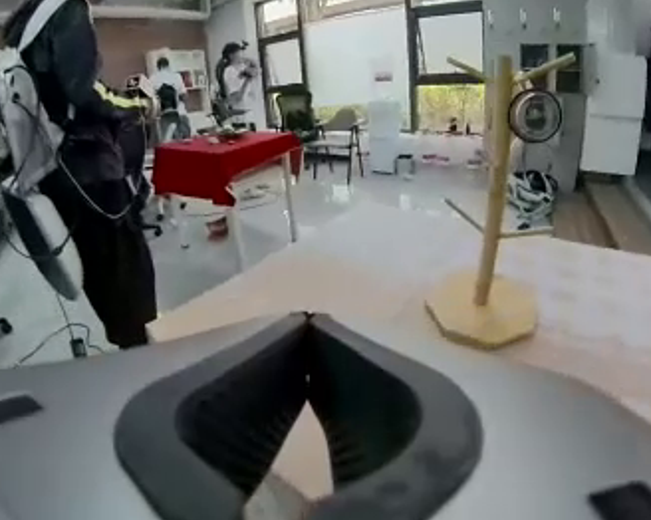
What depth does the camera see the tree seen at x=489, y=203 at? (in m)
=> 0.334 meters
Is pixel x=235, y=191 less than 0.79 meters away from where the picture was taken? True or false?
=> False
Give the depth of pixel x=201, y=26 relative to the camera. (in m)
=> 3.852 meters
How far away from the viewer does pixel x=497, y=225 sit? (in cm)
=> 34.1 centimeters
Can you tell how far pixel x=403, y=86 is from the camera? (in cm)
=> 320.5 centimeters
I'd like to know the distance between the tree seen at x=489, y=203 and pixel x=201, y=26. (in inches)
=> 224.2 inches
